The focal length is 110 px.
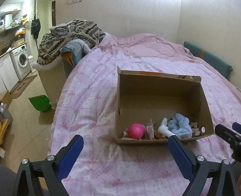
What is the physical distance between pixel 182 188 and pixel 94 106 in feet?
1.27

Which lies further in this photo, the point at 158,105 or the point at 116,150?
the point at 158,105

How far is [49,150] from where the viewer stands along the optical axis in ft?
0.84

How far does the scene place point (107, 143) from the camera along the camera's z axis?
0.917ft

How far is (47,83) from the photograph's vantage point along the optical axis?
770 millimetres

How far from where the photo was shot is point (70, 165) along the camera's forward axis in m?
0.07

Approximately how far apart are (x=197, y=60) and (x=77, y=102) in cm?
124.6

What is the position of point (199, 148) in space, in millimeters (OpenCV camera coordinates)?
(254, 159, 241)

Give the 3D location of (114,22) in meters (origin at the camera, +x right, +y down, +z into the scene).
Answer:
(-0.103, -1.191, 1.356)

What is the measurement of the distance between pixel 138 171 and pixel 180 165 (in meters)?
0.20

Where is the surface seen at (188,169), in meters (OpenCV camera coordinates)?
(0.051, 0.053, 0.054)

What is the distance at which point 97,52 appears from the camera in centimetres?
74.0

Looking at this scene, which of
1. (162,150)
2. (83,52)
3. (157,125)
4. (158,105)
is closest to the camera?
(162,150)

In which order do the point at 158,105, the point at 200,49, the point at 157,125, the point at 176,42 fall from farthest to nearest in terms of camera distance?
the point at 176,42 > the point at 200,49 > the point at 158,105 > the point at 157,125

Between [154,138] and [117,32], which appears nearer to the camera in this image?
[154,138]

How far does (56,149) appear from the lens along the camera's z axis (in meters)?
0.26

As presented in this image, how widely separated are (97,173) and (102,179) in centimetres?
2.1

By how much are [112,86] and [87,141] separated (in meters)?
0.28

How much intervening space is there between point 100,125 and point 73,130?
0.10 m

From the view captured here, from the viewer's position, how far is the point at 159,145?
27.6 cm

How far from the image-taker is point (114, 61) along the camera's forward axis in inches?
28.04

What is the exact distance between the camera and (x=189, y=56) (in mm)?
1093
